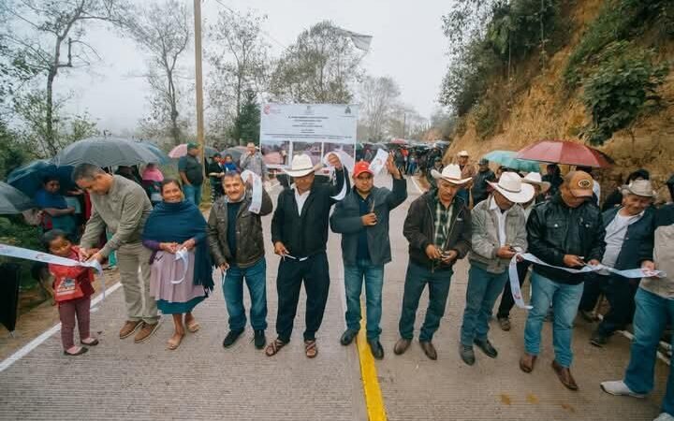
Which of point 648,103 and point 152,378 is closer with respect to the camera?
point 152,378

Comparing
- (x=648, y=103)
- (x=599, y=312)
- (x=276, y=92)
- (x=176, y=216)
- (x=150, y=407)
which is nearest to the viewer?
(x=150, y=407)

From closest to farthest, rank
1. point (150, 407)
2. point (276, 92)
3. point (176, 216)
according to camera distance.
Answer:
point (150, 407), point (176, 216), point (276, 92)

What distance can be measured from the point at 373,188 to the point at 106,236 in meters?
4.47

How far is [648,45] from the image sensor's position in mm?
6219

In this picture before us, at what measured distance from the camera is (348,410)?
97.6 inches

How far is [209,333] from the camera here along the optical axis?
3.42 meters

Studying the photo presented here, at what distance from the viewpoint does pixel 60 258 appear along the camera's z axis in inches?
108

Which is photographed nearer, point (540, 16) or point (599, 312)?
point (599, 312)

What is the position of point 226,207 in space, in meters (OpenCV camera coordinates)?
(-1.06, -0.03, 2.98)

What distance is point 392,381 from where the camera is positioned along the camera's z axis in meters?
2.80

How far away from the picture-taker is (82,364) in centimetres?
290

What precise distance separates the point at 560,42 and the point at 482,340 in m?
11.6

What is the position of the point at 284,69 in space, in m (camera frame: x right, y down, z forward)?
(-4.61, -12.28, 27.11)

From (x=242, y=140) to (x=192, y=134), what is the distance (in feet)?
24.7

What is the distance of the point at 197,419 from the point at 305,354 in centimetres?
107

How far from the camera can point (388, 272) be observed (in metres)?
5.29

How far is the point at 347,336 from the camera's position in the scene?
10.9 ft

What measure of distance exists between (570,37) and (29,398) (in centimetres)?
1436

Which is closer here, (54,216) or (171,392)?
(171,392)

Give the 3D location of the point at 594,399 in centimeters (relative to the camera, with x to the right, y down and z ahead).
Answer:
(223, 163, 269)

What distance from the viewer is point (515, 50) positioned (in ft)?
39.2

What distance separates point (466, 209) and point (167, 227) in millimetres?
2872
